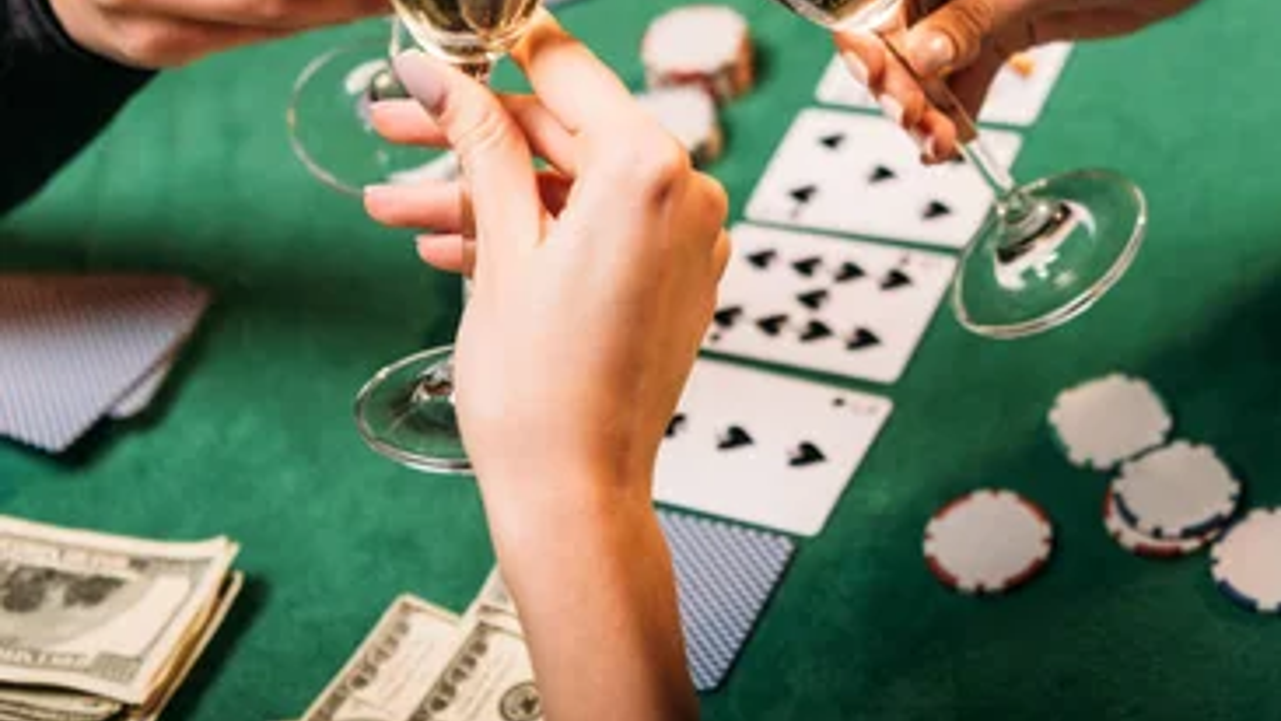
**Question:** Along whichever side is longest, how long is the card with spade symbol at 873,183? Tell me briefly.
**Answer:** It's 78 millimetres long.

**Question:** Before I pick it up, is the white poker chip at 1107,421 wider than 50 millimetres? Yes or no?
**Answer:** no

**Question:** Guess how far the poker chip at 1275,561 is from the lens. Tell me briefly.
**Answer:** The depth is 954 millimetres.

